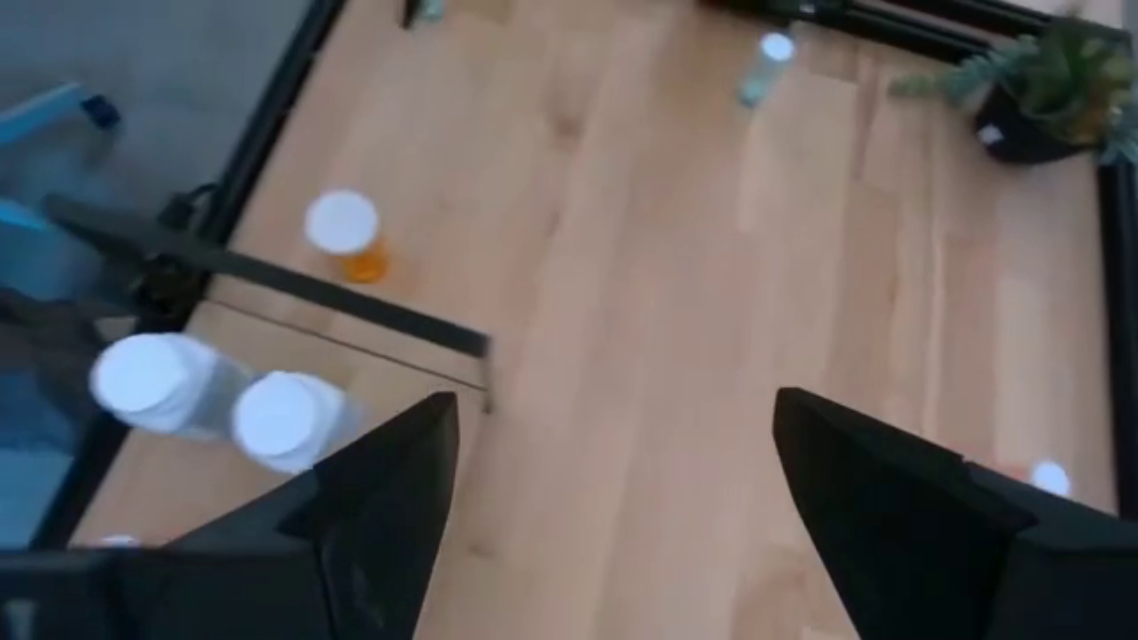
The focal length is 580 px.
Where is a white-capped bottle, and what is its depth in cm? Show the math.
Position in the image: (168, 383)
Opposite edges: (147, 429), (188, 336)
Size in pixels = √((188 - 147)² + (429 - 336)²) = 102 px
True size ≈ 5.0 cm
Distance from the camera = focal length × true size / size in pixels = 580 × 5.0 / 102 = 28.4 cm
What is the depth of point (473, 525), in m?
0.395
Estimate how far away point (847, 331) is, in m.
0.468
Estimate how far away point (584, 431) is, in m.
0.422
